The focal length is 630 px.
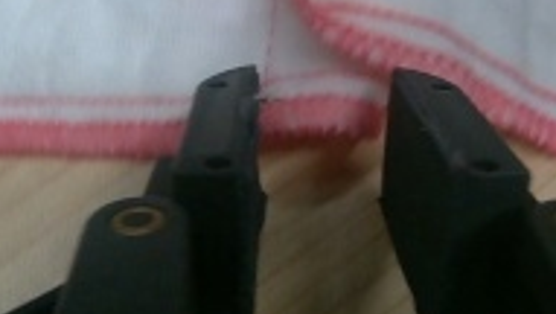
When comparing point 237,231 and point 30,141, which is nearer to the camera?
point 237,231

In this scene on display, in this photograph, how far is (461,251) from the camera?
0.073 metres

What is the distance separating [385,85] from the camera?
10.9cm

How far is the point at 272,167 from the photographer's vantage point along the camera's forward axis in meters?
0.115

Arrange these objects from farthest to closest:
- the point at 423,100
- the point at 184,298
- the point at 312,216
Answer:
the point at 312,216 → the point at 423,100 → the point at 184,298

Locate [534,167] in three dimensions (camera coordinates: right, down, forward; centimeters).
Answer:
(4.6, 0.2, 11.5)

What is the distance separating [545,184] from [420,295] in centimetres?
4.6

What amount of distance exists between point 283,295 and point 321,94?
0.034 metres

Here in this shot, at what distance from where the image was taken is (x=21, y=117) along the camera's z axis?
0.386 ft

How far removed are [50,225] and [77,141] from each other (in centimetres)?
1.6

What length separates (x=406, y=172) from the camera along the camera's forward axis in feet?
0.282

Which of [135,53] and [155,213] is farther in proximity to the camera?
[135,53]

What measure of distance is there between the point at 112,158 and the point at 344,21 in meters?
0.049

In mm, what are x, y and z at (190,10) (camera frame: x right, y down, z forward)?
(-18, -30, 127)

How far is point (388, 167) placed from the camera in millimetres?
96

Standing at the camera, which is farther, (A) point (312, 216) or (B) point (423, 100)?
(A) point (312, 216)

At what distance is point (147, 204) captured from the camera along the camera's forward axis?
0.233 feet

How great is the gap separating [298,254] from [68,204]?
41mm

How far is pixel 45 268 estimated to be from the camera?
0.108m

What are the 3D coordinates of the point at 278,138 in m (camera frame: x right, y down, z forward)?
(0.000, -0.004, 0.117)

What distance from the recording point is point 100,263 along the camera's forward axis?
6.3 cm

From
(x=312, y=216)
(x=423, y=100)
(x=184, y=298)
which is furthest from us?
(x=312, y=216)
